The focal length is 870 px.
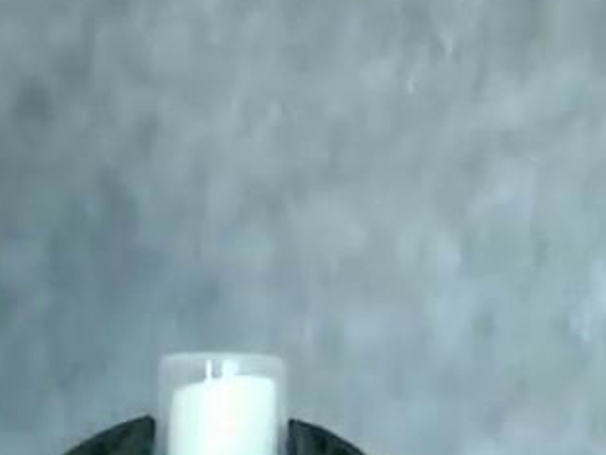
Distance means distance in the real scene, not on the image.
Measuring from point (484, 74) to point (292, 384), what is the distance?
57 millimetres

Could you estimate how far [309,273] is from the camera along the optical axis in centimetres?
13.8

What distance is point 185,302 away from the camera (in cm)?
13.9

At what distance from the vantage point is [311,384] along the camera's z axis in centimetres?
14.1

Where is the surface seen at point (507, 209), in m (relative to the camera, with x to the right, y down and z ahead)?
(0.032, -0.003, 0.138)

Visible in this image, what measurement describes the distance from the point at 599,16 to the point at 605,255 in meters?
0.036

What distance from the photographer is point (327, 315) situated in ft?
0.457

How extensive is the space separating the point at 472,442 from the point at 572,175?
0.045 meters

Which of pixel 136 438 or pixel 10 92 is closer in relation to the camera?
pixel 136 438

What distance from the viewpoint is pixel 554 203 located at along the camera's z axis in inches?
5.43

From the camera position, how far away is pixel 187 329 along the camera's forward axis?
140 millimetres

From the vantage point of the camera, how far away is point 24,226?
13.7cm

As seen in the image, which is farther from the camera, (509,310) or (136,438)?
(509,310)

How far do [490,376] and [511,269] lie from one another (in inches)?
0.70

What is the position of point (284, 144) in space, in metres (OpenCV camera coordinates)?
(-0.003, -0.013, 0.136)

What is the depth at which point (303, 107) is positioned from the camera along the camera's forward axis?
0.135m

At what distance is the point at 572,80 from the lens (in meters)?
0.136

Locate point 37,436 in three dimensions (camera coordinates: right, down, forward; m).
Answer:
(-0.044, 0.035, 0.142)

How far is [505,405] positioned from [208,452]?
55 millimetres

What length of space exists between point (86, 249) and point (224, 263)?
0.022 m
